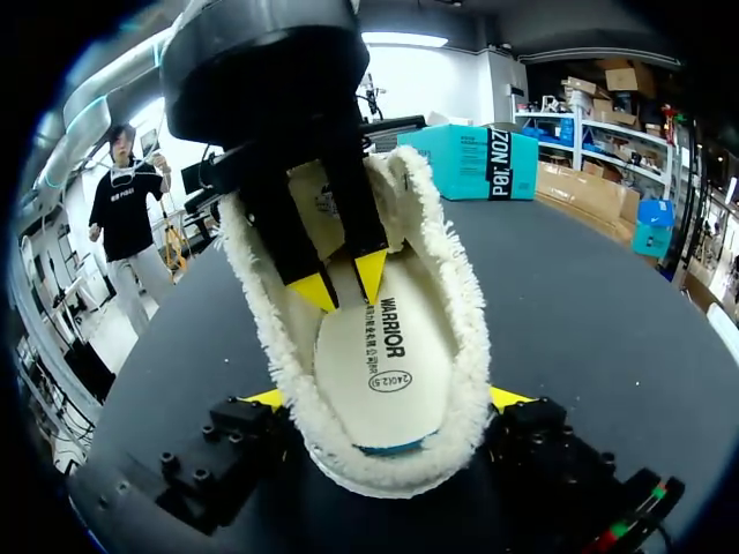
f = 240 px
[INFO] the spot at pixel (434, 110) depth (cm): 249.4
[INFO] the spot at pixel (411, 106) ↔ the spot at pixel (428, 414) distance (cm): 341.8
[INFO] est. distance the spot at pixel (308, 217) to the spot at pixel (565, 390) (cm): 18.1
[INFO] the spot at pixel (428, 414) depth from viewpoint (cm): 7.0
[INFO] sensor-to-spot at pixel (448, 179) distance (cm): 39.3
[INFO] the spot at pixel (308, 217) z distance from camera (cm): 13.7
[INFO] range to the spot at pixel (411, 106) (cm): 242.9
